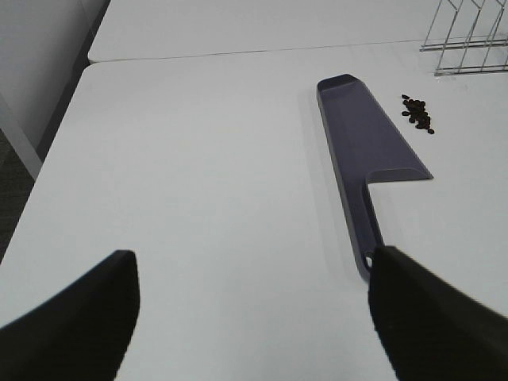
From the jaws, how far left or right is the grey dustpan located at 364,159 (millimeters)?
Right 149 millimetres

How far in the gripper's pointing direction does the grey dustpan located at 364,159 lie beyond the fingertips (millimeters)?
Approx. 371 millimetres

